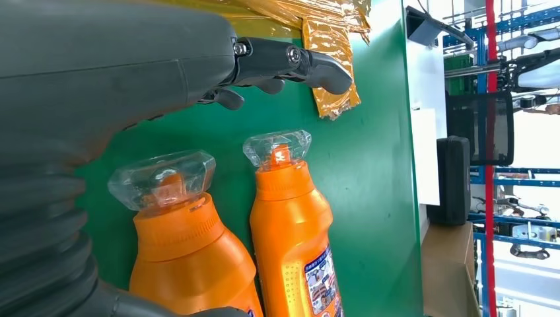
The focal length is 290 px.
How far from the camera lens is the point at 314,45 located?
1.171 feet

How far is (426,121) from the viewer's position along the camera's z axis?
741 millimetres
